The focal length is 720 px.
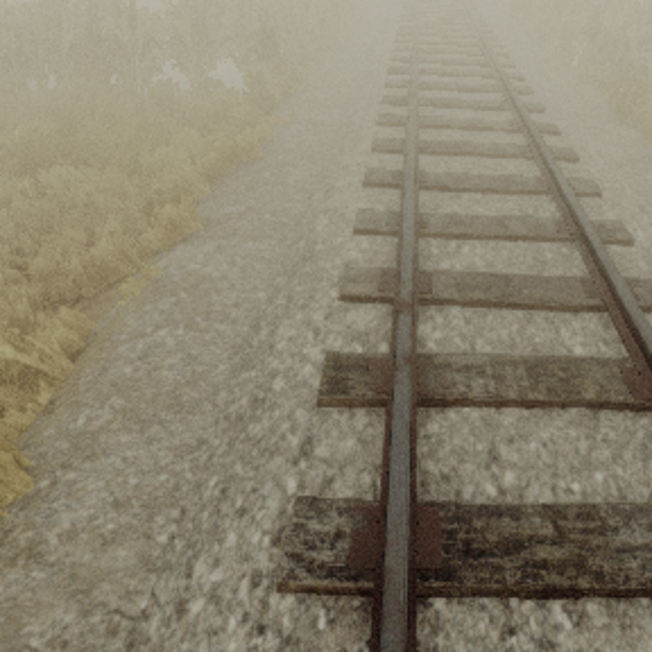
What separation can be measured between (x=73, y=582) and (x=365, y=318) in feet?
7.71

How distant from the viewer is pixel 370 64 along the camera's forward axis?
13.7 metres

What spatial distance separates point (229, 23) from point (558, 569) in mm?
15107

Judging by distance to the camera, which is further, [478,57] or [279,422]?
[478,57]

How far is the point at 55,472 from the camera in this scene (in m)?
4.18

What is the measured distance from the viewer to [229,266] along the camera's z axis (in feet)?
20.3

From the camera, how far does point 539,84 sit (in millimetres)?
12160

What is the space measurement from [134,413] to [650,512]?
2.87 meters

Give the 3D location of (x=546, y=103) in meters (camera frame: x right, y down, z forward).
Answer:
(3.52, -3.57, 10.82)

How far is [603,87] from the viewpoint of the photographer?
44.9 feet

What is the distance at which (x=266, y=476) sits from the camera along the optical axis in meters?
3.81

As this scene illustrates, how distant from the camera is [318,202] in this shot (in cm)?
724

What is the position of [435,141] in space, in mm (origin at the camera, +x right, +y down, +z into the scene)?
(1365, -2302, 8652)

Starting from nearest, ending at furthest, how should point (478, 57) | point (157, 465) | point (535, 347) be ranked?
1. point (157, 465)
2. point (535, 347)
3. point (478, 57)

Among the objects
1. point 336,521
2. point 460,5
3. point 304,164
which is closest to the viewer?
point 336,521

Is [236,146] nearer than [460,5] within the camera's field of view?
Yes

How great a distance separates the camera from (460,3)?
23.2m

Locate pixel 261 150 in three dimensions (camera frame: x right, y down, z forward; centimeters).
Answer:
(-78, -225, 916)

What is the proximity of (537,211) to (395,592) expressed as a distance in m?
4.79

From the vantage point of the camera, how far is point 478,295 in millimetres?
5215

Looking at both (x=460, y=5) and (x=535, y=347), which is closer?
(x=535, y=347)

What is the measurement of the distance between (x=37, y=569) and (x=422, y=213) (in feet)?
13.7

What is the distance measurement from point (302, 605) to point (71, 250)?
4537 mm
